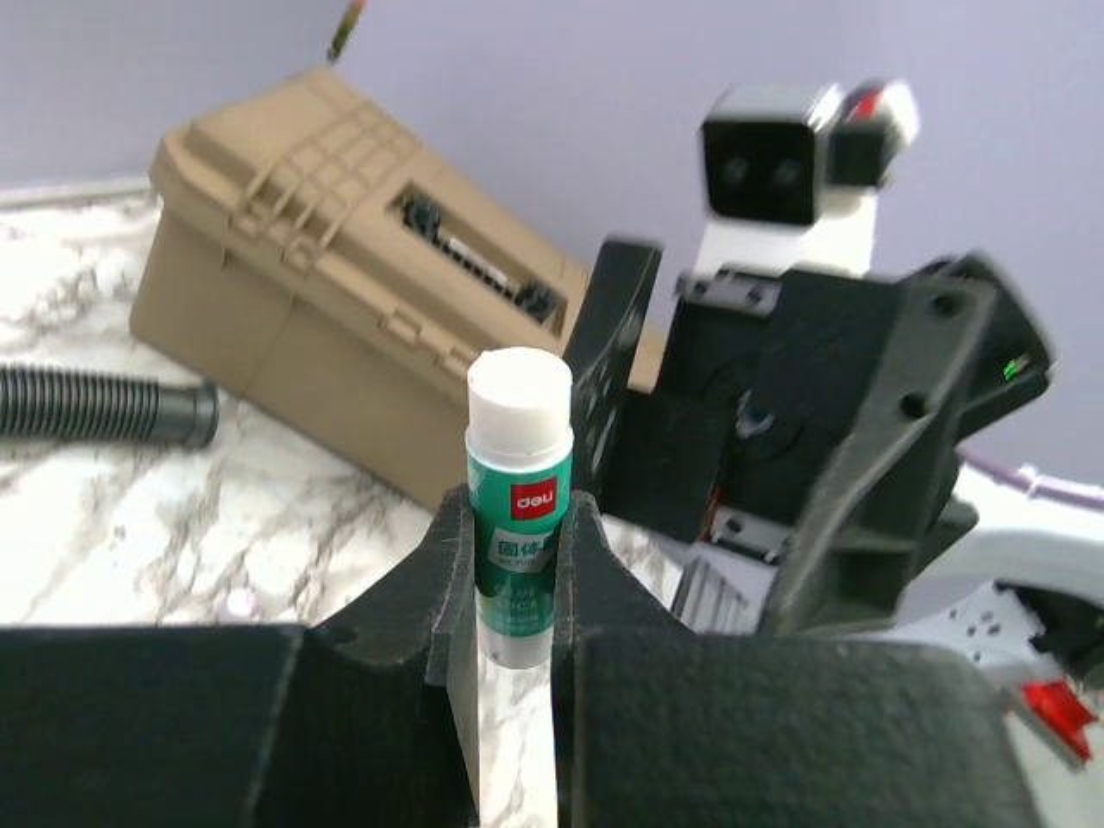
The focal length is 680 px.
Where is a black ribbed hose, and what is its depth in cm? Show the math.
Pixel: (52, 404)
Endpoints: (106, 441), (110, 375)
Size in pixels = √((110 − 106)² + (441 − 375)²) = 66 px
Real size ≈ 4.7 cm
Distance = focal length × real size ÷ size in pixels = 680 × 4.7 ÷ 66 = 48.4 cm
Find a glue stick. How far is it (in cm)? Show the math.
Pixel: (520, 439)
Endpoints: (473, 508), (566, 508)
Size in pixels = 566 − 473 = 93 px
Real size ≈ 1.7 cm
Distance = focal length × real size ÷ size in pixels = 680 × 1.7 ÷ 93 = 12.4 cm
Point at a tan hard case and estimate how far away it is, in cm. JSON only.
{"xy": [288, 285], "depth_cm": 48.1}
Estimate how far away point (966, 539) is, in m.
0.38
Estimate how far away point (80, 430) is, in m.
0.46
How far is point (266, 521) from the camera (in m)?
0.53
